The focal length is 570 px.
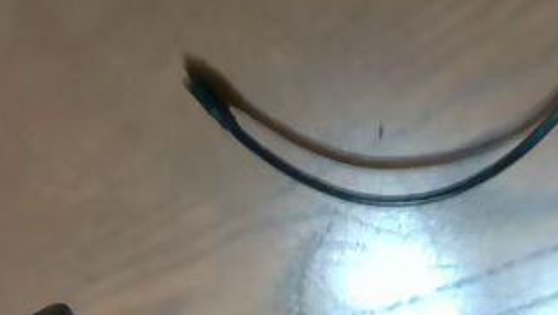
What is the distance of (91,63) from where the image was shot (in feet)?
0.850

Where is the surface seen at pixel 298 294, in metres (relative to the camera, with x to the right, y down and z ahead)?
(0.010, 0.064, 0.263)

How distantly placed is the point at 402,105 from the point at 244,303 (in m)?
0.121

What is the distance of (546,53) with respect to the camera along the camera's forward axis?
0.207 m

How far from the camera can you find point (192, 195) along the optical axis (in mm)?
263

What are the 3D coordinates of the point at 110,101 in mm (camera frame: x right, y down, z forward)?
(-74, -25, 262)

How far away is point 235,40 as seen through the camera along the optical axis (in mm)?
239

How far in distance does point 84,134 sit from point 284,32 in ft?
0.347

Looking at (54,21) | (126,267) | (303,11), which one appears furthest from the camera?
(126,267)

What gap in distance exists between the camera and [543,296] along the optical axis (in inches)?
9.14

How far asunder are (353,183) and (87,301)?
150mm

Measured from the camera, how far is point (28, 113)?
0.274 m

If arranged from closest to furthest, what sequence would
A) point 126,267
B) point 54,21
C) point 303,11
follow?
point 303,11 < point 54,21 < point 126,267

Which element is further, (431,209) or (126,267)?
(126,267)

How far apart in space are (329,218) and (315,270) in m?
0.027

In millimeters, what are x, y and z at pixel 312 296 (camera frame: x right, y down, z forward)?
(16, 64, 261)

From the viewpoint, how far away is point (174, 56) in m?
0.248

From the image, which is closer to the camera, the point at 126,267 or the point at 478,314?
the point at 478,314

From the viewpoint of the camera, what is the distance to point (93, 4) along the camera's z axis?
0.252 metres

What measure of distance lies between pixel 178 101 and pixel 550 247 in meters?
0.172

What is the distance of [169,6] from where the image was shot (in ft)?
0.797
